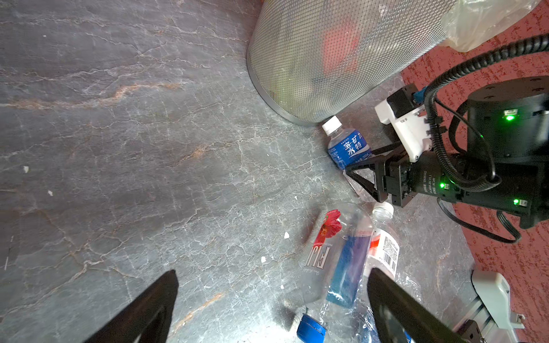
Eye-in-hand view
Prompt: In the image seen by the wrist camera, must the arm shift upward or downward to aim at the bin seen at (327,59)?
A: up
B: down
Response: A

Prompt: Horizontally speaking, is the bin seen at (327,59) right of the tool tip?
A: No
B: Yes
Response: B

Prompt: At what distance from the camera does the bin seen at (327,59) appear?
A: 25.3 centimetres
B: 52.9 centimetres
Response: A

